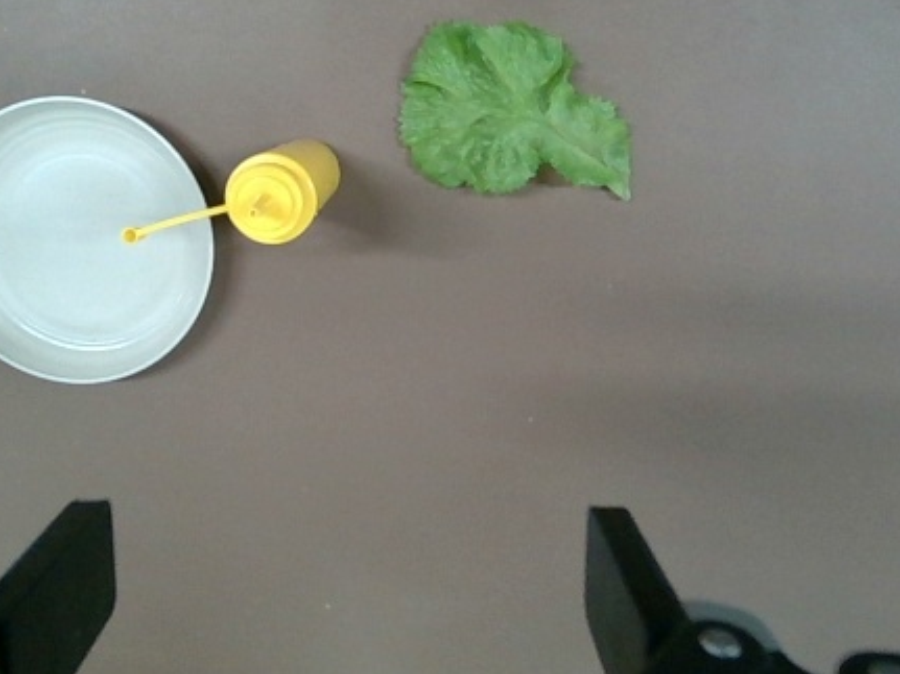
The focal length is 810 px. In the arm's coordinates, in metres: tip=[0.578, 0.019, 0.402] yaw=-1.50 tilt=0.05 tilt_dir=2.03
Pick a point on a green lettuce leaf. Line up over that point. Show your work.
Green lettuce leaf: pixel (495, 111)
Where the gripper would land: (414, 239)
Offset right in the image ≈ 0.055 m
Offset up in the image ≈ 0.087 m
Image right, in the arm's axes = (cos(yaw), sin(yaw)) = (cos(-1.50), sin(-1.50)) = (0.071, -0.997)
Image up, in the arm's axes = (-sin(yaw), cos(yaw)) = (0.997, 0.071)
Move = offset right × image right + offset up × image up = 0.055 × (0.071, -0.997) + 0.087 × (0.997, 0.071) = (0.091, -0.049) m
Target = tip + move = (0.578, 0.019) + (0.091, -0.049) = (0.669, -0.030) m
Length of the move = √(0.091² + (-0.049)²) = 0.103 m
Lined up already (within 0.02 m)? 0.103 ≥ 0.02, so no
